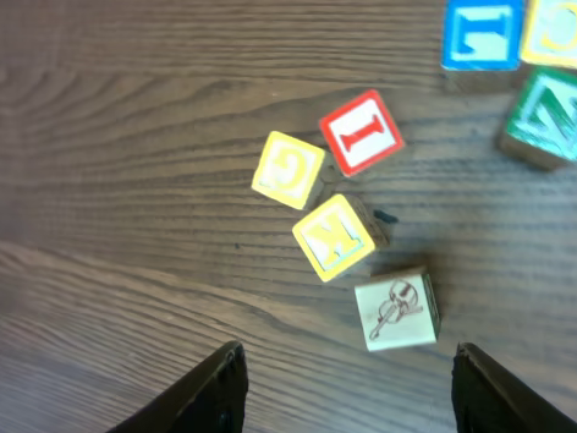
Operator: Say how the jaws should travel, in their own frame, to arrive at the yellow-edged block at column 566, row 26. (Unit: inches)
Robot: right 3.3 / up 3.0 / forward 3.8
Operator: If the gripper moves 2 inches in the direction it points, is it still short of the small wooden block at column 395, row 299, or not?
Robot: Yes
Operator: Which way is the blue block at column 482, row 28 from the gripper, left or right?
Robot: right
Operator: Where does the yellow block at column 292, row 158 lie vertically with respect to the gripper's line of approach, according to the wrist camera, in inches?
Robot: up 0.8
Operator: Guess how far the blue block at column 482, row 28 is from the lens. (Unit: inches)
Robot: 6.3
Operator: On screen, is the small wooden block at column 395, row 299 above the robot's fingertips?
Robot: Yes
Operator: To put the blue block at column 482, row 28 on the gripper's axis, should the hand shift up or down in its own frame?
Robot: up
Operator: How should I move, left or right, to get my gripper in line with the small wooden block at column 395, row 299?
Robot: right
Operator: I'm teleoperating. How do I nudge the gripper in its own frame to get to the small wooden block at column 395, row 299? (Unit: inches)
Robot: right 0.8 / down 1.2 / forward 2.7
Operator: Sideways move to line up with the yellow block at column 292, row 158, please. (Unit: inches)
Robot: left 1.0
